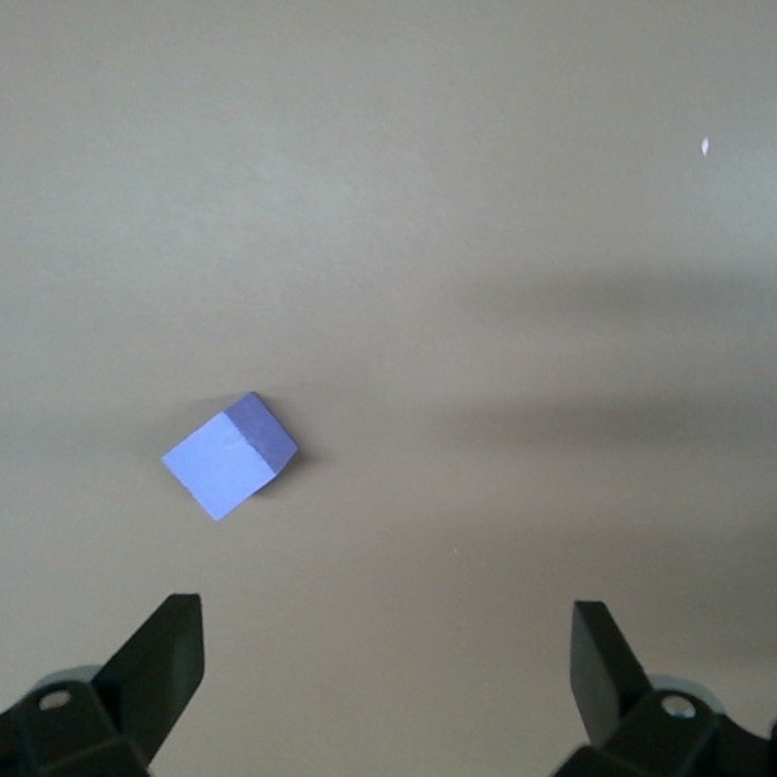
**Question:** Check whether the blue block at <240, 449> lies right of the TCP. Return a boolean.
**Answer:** False

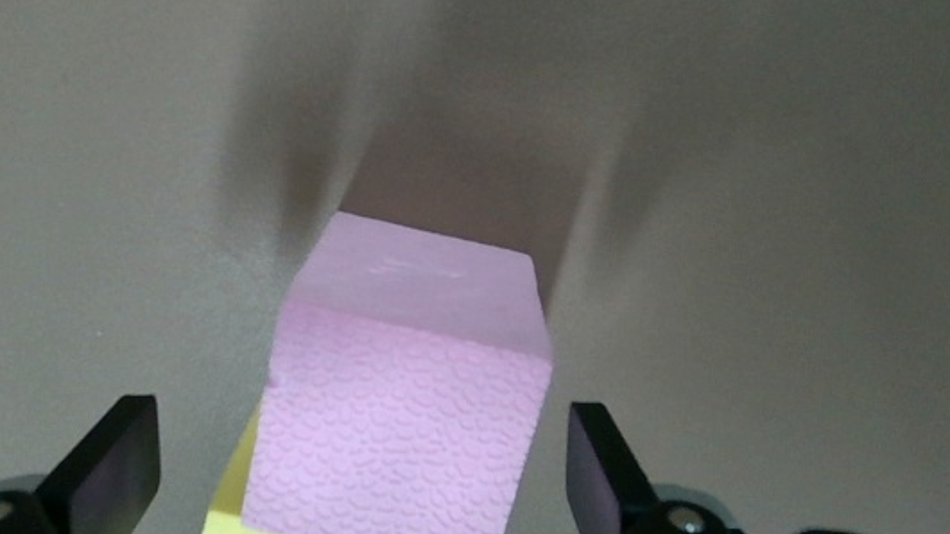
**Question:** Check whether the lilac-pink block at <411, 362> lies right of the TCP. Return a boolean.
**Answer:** True

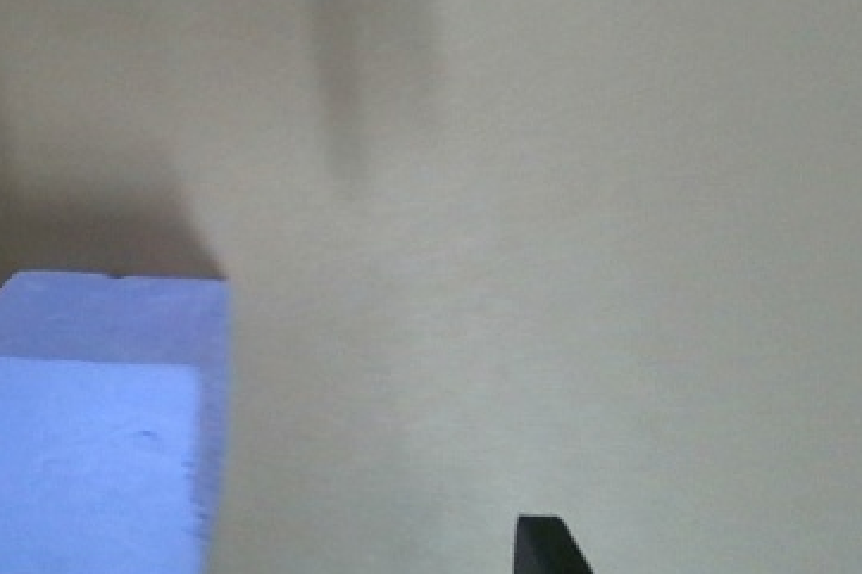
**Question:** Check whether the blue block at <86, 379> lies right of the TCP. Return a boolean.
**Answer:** False

